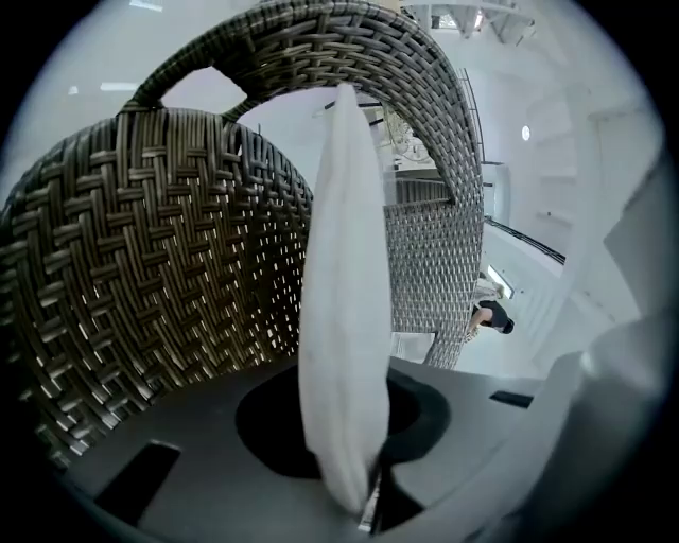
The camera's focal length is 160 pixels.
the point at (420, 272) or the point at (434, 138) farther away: the point at (420, 272)
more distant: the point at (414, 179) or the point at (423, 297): the point at (414, 179)
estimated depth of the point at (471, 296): 26.2 cm
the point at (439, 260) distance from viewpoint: 25.5 cm
